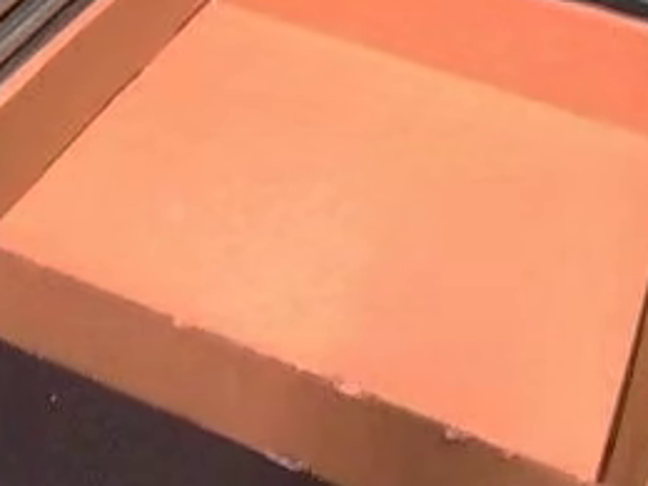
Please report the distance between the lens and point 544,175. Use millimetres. 348
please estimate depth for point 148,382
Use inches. 9.8
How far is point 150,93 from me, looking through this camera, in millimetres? 354
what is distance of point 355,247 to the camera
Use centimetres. 30.9
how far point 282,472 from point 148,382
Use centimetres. 4.1
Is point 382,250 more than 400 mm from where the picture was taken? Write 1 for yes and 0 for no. 0
